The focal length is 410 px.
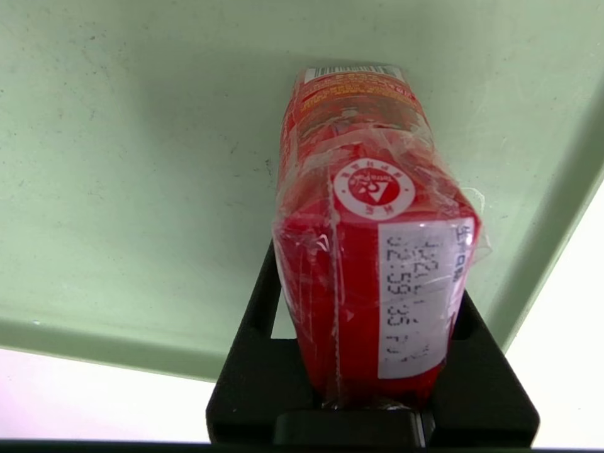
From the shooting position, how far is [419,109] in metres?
0.098

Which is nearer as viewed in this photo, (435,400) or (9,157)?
(435,400)

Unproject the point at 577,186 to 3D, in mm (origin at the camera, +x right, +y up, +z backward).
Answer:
(96, 14, -139)

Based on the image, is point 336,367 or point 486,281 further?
point 486,281

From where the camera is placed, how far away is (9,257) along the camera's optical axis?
18.7 centimetres

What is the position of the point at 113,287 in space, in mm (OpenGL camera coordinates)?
(-87, -28, -190)

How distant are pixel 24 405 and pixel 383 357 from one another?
27.9 centimetres

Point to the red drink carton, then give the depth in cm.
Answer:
(374,284), 6.0 cm

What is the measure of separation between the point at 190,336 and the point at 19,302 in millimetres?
86

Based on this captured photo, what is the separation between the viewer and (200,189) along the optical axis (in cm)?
15.7

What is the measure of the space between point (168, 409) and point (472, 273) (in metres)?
0.188

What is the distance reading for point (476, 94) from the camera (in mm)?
127

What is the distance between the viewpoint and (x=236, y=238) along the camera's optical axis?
167 mm

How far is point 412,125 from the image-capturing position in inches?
3.28

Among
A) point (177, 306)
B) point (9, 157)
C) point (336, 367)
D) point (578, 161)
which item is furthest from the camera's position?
point (177, 306)

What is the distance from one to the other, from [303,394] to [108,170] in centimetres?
12.4

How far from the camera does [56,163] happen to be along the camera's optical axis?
0.158 m

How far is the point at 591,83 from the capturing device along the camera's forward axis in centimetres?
12.2
